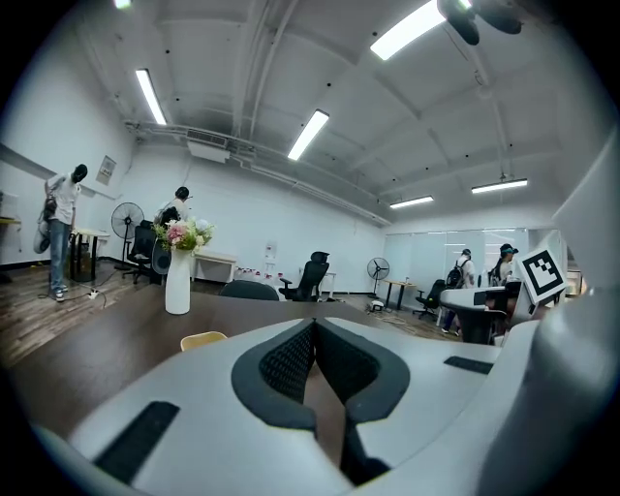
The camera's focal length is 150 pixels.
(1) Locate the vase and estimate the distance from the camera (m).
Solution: (177, 281), 0.4m
